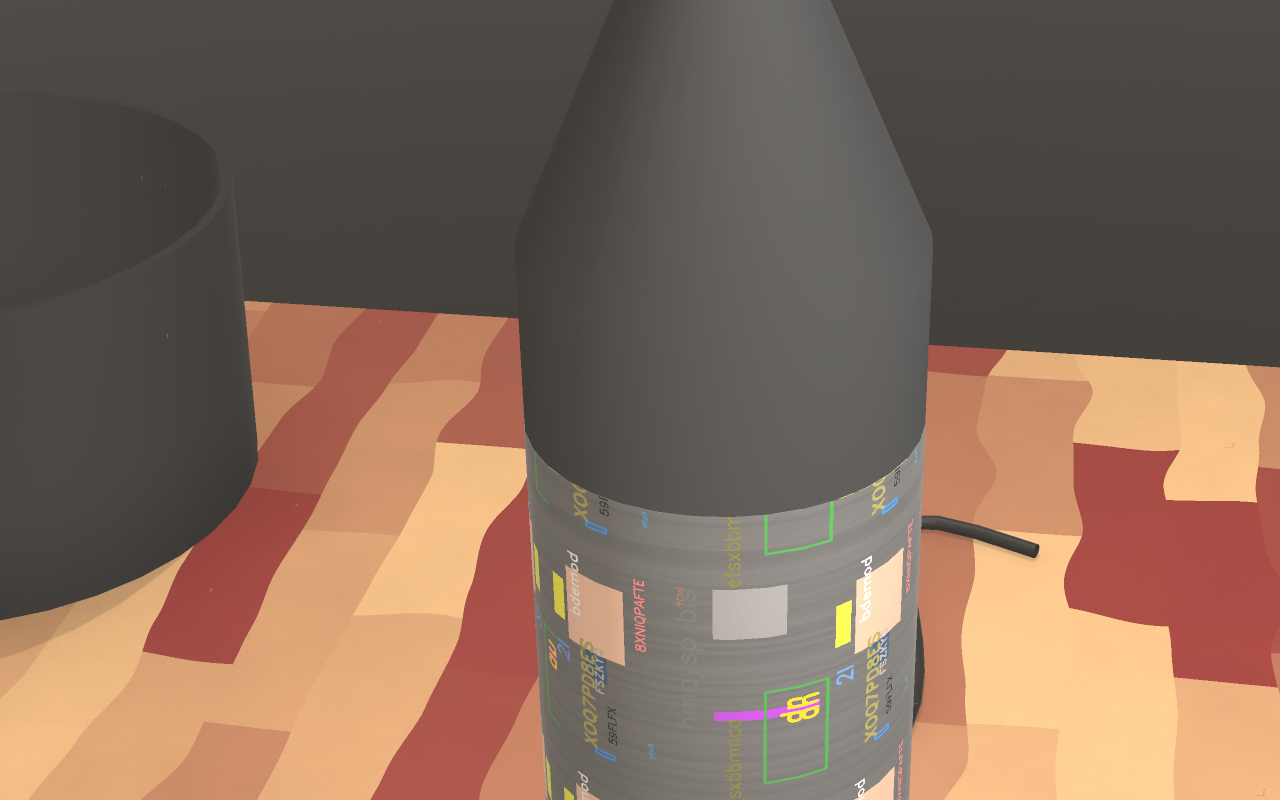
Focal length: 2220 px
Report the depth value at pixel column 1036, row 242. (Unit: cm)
Approx. 242.1 cm

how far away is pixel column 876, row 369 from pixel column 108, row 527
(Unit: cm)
Approx. 31.6 cm

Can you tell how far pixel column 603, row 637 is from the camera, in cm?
Approx. 41.1 cm

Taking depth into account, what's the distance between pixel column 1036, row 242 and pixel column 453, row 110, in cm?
Approx. 79.0 cm

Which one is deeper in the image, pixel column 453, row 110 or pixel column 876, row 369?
Pixel column 453, row 110

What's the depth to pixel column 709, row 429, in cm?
Approx. 38.0 cm

